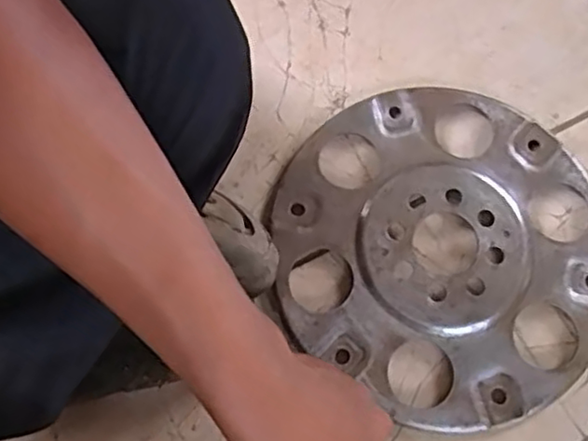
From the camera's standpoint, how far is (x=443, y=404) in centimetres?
46.9

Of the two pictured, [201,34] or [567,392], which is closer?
[201,34]

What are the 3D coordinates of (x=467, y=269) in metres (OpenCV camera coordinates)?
(0.133, 0.038, 0.498)

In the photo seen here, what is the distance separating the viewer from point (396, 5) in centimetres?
56.9

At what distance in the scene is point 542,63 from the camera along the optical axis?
55.5cm

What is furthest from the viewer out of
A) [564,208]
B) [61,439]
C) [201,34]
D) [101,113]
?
[564,208]

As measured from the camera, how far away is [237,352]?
12.21 inches

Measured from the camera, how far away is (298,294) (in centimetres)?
49.7

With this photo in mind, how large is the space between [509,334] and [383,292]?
9.9 cm

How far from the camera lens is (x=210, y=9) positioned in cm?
34.5

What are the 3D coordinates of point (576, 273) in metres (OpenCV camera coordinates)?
(0.216, 0.040, 0.496)

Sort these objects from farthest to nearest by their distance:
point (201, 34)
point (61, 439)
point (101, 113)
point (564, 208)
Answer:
point (564, 208), point (61, 439), point (201, 34), point (101, 113)

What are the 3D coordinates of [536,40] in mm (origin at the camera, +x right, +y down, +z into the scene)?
(214, -159, 567)

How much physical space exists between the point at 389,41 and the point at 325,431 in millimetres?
348

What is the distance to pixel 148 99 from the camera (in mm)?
330

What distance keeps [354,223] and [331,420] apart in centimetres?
19.8

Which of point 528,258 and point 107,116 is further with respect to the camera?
point 528,258

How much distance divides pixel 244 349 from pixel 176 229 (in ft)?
0.216

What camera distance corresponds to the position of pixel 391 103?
21.17 inches

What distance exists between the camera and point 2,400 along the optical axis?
1.316 feet

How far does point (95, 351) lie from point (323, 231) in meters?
0.196

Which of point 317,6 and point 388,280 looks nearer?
point 388,280

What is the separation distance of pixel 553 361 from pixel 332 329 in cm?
16.7
